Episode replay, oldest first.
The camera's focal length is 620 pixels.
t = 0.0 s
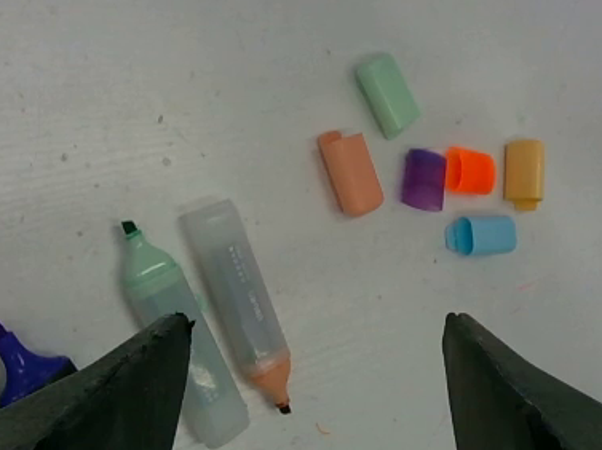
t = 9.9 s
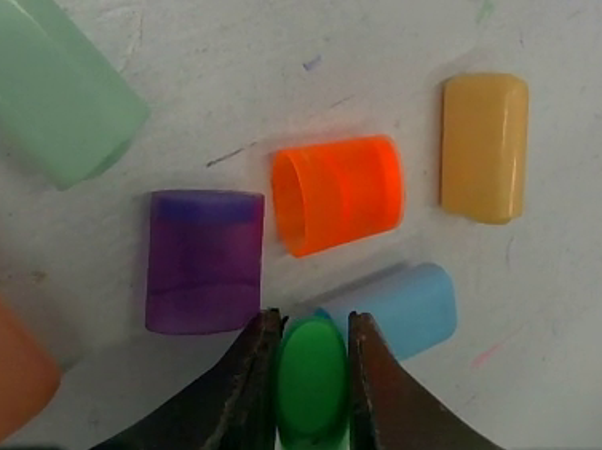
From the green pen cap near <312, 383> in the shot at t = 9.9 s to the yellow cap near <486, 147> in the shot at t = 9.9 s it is 8.4 centimetres.
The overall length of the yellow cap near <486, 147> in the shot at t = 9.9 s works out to 4.2 centimetres.
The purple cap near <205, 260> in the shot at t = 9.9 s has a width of 2.5 centimetres.
